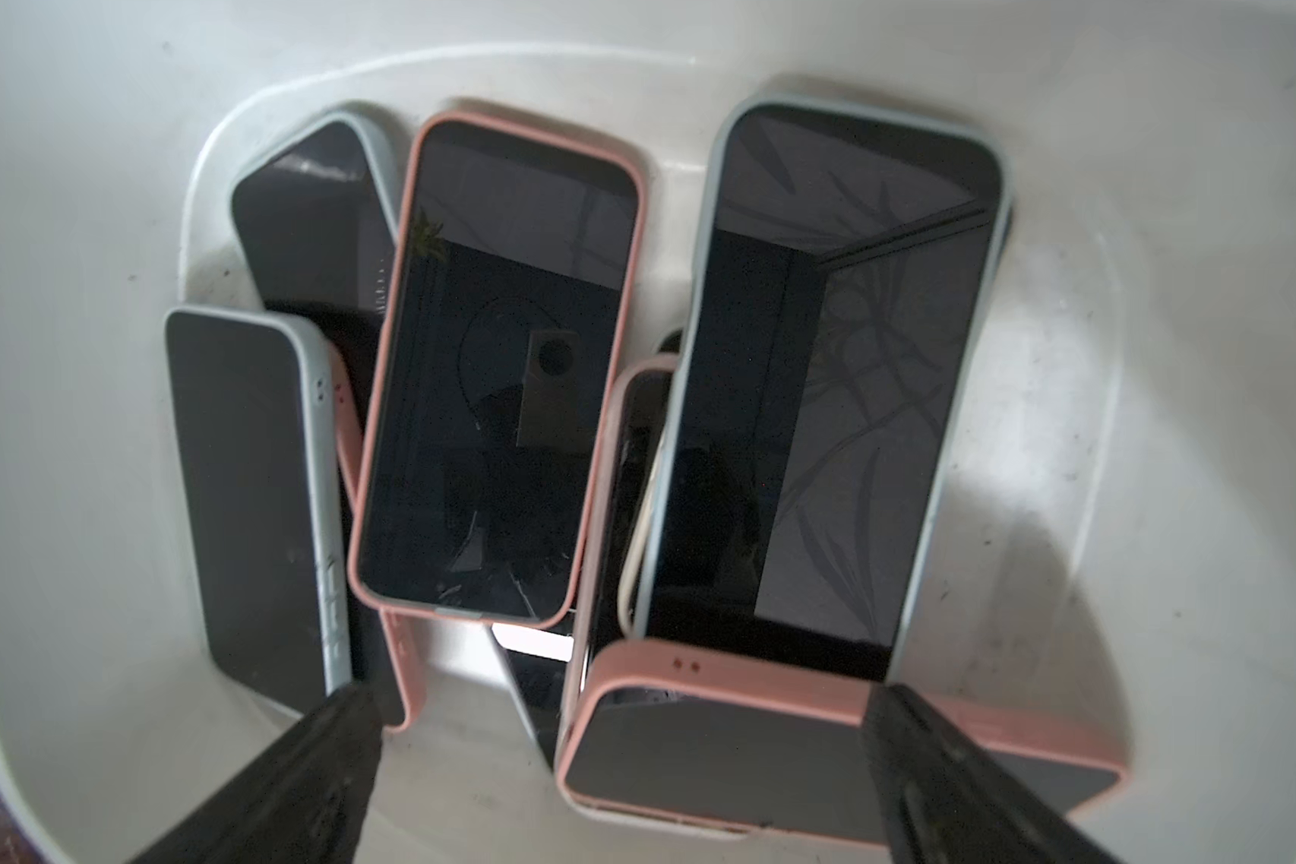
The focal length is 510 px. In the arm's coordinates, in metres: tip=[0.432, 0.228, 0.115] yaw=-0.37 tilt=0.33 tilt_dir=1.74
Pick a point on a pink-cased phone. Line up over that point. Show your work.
Pink-cased phone: at (503, 125)
Where the gripper would land: (655, 574)
Offset right in the image: about -0.053 m
Offset up in the image: about 0.119 m
Image right, in the arm's axes = (cos(yaw), sin(yaw)) = (cos(-0.37), sin(-0.37)) = (0.932, -0.362)
Image up, in the arm's axes = (-sin(yaw), cos(yaw)) = (0.362, 0.932)
Move = offset right * image right + offset up * image up = -0.053 * (0.932, -0.362) + 0.119 * (0.362, 0.932) = (-0.006, 0.130) m
Goal = tip + move = (0.432, 0.228) + (-0.006, 0.130) = (0.426, 0.358) m
Distance to move = sqrt((-0.006)^2 + 0.130^2) = 0.130 m
Lined up before moving (within 0.02 m)? 0.130 >= 0.02, so no
